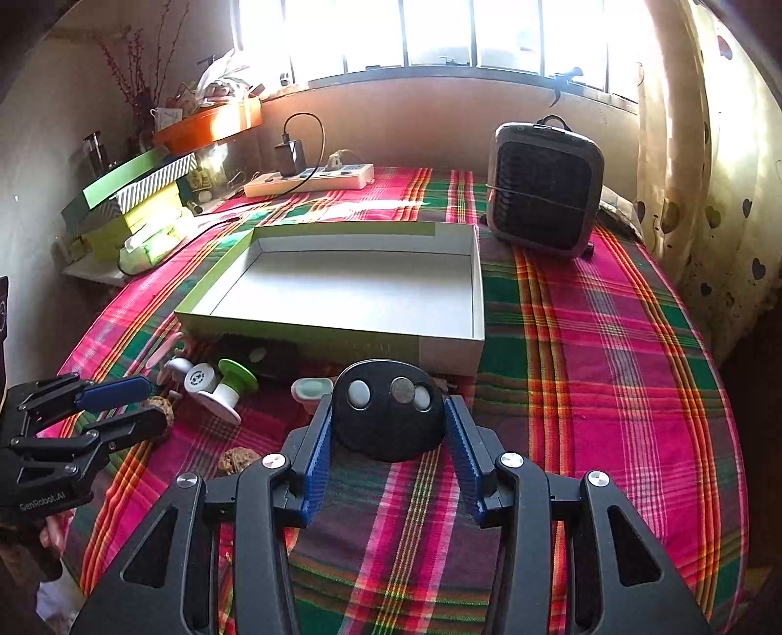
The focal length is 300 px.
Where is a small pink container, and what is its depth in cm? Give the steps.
Position in the image: (311, 391)
Opposite edges: (299, 403), (320, 377)
Size in the image = sqrt((320 - 299)**2 + (403 - 377)**2) = 33 px
Real size ~ 2.0 cm
Depth = focal length * real size / size in the image = 300 * 2.0 / 33 = 18.2 cm
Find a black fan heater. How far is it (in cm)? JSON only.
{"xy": [542, 190], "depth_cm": 23.6}
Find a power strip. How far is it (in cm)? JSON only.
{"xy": [313, 179], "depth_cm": 46.3}
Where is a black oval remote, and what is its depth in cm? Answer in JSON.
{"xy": [388, 415], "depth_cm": 10.7}
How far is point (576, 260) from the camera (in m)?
0.278
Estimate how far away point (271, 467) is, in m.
0.073
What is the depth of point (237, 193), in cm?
56.2
